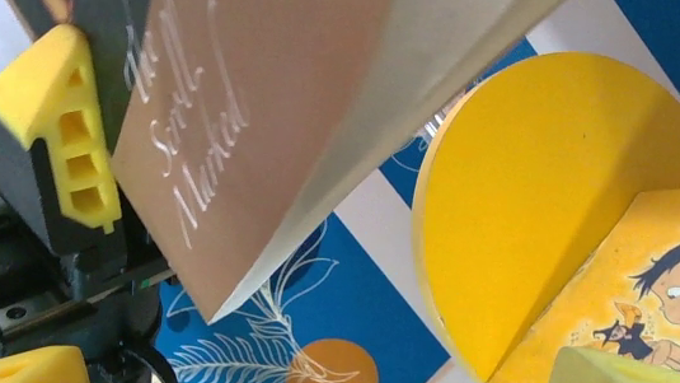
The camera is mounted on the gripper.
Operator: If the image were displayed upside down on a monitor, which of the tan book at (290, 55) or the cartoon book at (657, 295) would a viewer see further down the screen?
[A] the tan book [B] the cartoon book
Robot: A
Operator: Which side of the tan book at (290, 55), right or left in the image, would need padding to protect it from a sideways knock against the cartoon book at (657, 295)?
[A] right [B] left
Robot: A
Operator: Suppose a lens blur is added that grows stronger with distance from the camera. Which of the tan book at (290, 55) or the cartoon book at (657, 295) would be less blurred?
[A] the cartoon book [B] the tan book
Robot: B
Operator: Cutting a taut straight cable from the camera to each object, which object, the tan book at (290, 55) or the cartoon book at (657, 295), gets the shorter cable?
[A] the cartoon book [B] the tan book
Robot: B
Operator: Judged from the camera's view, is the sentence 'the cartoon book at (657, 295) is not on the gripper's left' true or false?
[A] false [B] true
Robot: B
